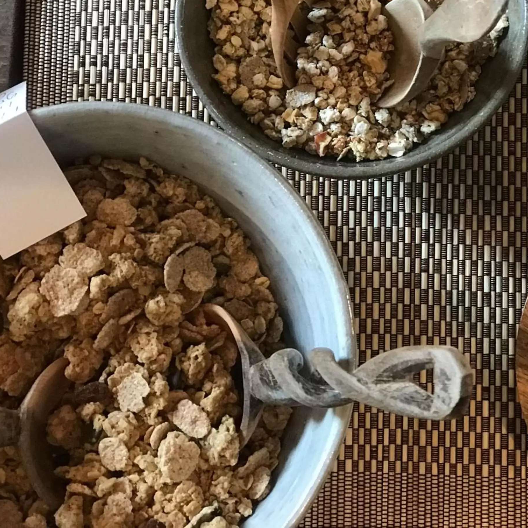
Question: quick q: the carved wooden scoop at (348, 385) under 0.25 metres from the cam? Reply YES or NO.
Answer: NO

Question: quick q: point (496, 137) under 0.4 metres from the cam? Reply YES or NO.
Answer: NO

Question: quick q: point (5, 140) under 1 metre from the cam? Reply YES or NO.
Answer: YES

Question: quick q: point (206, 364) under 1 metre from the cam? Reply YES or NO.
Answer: YES

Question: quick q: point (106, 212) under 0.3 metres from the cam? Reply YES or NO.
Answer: NO

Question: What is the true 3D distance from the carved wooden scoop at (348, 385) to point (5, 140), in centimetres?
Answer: 25.4

